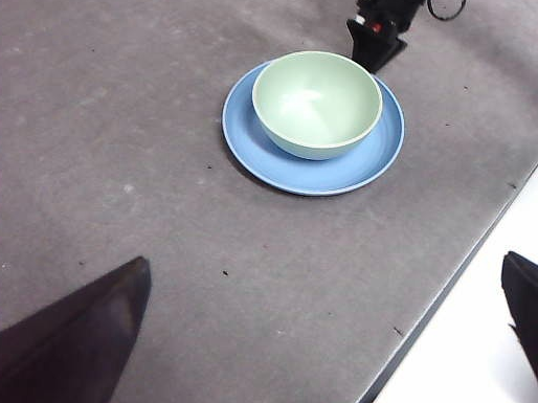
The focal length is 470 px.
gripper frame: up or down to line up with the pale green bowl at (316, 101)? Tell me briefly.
The gripper should go down.
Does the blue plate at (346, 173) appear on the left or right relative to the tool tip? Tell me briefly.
The blue plate? right.
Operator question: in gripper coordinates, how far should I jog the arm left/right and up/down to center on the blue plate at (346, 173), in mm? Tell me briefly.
Shift 19 millimeters to the right and 126 millimeters down.
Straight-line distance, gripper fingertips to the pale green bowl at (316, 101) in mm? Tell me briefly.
The fingertips are 447 millimeters from the pale green bowl.
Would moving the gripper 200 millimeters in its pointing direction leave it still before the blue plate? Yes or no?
yes
